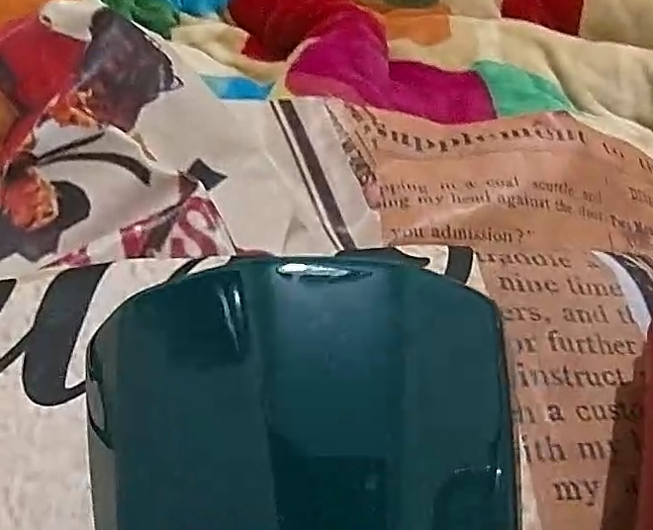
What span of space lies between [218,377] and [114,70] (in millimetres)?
267

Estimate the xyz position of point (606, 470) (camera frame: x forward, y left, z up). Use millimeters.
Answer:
(146, -76, -52)

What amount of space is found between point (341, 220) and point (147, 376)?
0.264m

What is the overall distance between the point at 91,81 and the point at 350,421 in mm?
274

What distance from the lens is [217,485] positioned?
70 millimetres

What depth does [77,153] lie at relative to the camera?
272mm

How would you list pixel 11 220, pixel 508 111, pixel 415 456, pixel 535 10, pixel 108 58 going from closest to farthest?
pixel 415 456, pixel 11 220, pixel 108 58, pixel 508 111, pixel 535 10

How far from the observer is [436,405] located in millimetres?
75

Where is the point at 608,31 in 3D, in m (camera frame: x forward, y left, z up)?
(0.546, -0.284, 0.252)

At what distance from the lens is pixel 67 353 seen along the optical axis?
0.151m

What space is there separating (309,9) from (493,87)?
0.156 meters

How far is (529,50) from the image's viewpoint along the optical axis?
1.657 ft

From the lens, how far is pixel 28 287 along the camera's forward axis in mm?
165

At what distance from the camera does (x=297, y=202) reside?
1.079 ft

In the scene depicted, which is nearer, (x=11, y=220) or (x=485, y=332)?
(x=485, y=332)

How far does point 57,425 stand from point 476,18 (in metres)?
0.524

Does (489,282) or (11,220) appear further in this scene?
(11,220)

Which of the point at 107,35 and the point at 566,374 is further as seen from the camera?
the point at 107,35

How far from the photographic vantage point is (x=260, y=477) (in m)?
0.069

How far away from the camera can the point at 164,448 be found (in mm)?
74

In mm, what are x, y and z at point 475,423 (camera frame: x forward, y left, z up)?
(78, -20, -21)

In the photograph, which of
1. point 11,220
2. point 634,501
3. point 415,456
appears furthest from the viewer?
point 11,220

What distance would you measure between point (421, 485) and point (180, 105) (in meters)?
0.275
